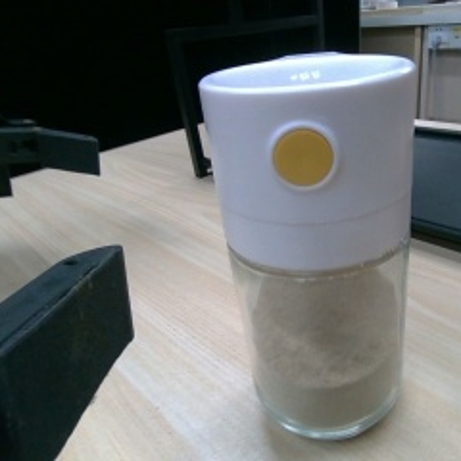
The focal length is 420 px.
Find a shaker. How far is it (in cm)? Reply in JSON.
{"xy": [314, 193], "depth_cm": 11.3}
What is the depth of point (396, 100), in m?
0.109
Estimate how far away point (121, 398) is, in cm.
19.2
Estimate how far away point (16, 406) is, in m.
0.059
